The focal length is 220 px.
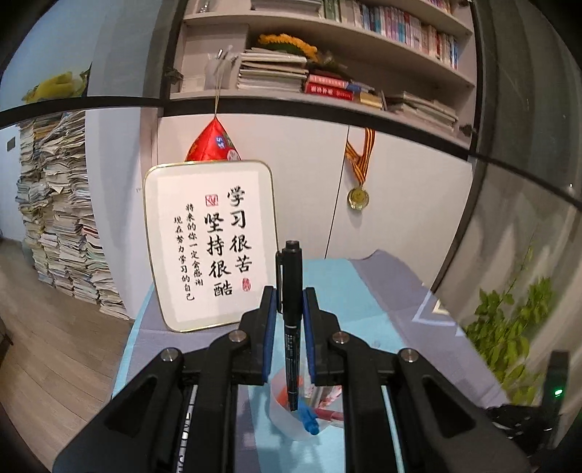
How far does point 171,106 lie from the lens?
47.1cm

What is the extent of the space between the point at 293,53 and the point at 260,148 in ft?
1.101

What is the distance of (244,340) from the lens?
0.076 metres

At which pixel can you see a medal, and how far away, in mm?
(358,196), 604 mm

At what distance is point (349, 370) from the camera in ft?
0.198

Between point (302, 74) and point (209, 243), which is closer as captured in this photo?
point (209, 243)

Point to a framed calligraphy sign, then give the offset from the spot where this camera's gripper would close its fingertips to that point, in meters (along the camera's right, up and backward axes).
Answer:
(211, 243), offset (-0.112, 0.026, -0.168)

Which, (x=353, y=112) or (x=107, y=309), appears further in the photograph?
(x=107, y=309)

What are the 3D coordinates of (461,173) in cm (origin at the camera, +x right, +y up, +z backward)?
(60.0, 22.9, -60.0)

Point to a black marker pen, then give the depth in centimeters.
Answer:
[291,302], 11.4 centimeters

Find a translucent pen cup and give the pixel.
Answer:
[291,418]

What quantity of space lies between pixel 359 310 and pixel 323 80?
55.0 cm

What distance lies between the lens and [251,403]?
8.21 inches

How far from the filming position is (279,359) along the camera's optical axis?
272mm

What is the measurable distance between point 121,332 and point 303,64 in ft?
4.075

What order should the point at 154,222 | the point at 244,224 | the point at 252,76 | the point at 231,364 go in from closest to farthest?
1. the point at 231,364
2. the point at 154,222
3. the point at 244,224
4. the point at 252,76

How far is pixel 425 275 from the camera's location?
2.634 feet

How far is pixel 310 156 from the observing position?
558 millimetres

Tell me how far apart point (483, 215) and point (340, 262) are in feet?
2.212

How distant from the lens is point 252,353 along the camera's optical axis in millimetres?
73

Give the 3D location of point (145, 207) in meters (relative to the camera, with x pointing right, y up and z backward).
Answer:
(-0.198, 0.041, -0.253)
